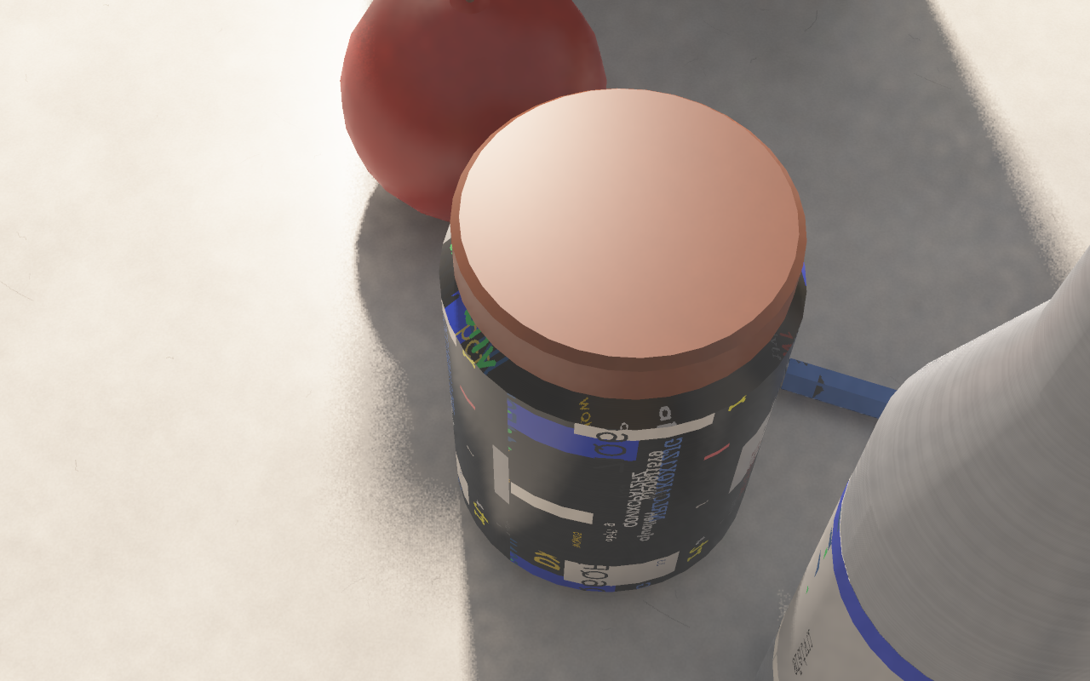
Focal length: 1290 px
[request] Say how much deeper the point at 954,339 sits than the point at 829,677. Use a full sentence.
[reply] The camera's distance to the point at 954,339 is greater than its distance to the point at 829,677 by 141 mm.
[request] Figure out whether the point at 310,240 or the jar located at 616,331 is nearer the camera. Use a full sentence.
[reply] Of the jar located at 616,331 and the point at 310,240, nearest the camera position is the jar located at 616,331.
[request] In this picture, how far from the camera is the point at 341,134? Use a full sentence.
[reply] From the lens, the point at 341,134 is about 438 mm away.
[request] What's the distance to the point at 633,423 from the camera position? Use a full sentence.
[reply] From the viewpoint of this photo, the point at 633,423 is 268 mm away.
